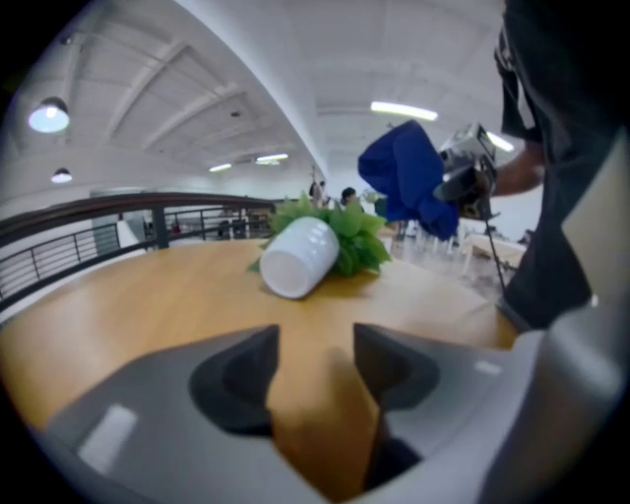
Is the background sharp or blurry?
Somewhat blurry
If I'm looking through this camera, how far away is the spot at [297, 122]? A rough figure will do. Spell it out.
one hundred ninety centimetres
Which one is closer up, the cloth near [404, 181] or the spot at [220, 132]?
the cloth near [404, 181]
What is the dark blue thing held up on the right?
A cloth
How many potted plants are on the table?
One
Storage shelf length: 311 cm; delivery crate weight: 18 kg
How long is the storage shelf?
311 cm
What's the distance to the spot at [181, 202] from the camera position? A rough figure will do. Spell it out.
sixty-one centimetres
